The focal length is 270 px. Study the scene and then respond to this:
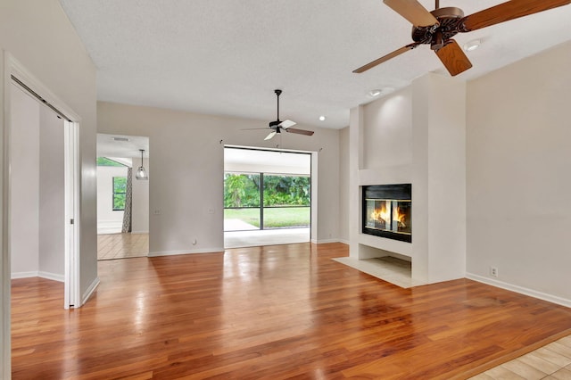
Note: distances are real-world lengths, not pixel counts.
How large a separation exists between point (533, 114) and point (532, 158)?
0.53m

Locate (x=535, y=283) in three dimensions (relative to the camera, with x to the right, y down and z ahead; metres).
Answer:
(3.03, 1.13, 3.29)

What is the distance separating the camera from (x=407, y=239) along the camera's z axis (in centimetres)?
421

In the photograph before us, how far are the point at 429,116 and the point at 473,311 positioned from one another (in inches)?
97.6

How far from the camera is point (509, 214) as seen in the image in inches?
139

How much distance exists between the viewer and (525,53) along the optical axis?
3266 millimetres

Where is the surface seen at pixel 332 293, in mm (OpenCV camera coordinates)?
(594, 1319, 3455)

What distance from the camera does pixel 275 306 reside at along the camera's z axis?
3066mm

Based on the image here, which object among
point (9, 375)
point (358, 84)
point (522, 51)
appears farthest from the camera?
point (358, 84)

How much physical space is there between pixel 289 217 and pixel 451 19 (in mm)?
8753

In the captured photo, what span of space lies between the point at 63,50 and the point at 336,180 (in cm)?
577

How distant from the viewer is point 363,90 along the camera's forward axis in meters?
4.46

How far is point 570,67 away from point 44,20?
5.14m

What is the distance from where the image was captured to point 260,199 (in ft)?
31.7

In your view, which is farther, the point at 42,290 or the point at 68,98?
the point at 42,290

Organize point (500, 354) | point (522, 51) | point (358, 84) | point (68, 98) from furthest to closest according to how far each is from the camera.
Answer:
point (358, 84), point (522, 51), point (68, 98), point (500, 354)

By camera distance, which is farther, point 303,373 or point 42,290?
point 42,290

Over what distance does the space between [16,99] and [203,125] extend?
9.45 ft

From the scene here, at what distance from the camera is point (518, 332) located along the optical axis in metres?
2.49

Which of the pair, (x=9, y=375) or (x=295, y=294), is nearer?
(x=9, y=375)

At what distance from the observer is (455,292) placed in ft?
11.5

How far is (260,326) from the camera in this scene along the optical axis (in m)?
2.59

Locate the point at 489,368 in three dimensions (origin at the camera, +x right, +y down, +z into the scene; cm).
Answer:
(149, 131, 199)
